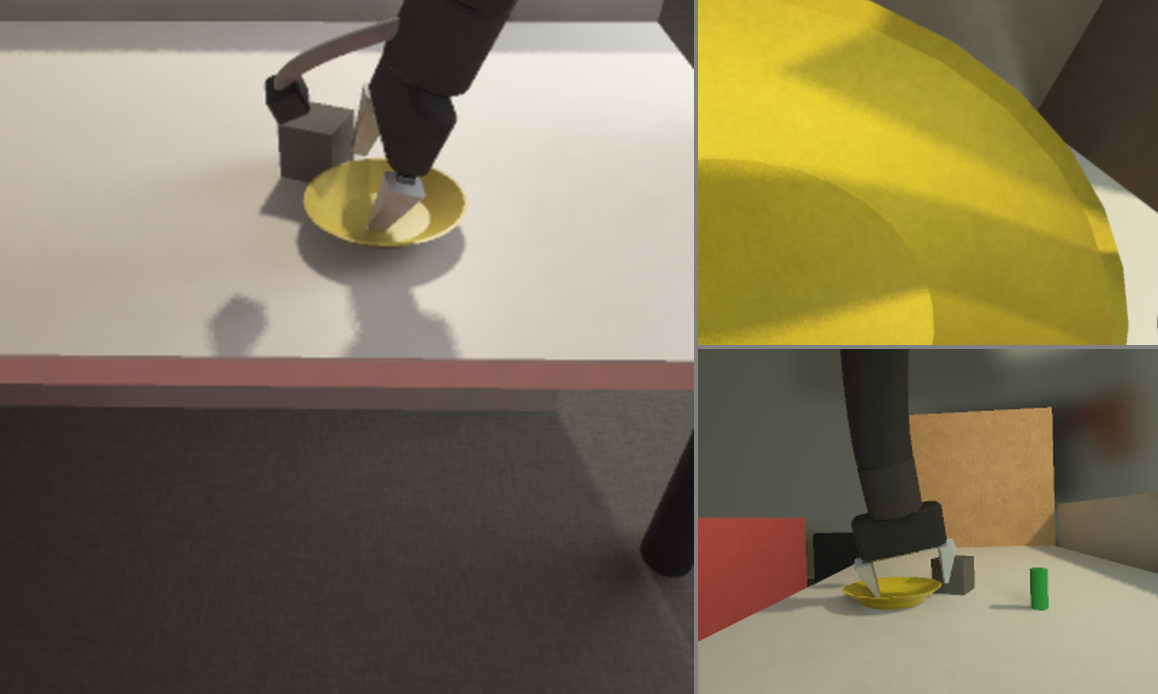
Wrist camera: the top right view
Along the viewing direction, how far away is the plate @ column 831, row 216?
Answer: 10.4 cm
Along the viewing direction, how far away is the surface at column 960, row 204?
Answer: 10.0 cm
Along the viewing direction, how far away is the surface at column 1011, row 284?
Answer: 10.7 cm
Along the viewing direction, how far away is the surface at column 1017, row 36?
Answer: 10.4 cm
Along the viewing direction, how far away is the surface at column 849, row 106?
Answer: 8.8 cm
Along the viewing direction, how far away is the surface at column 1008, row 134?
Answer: 8.7 cm
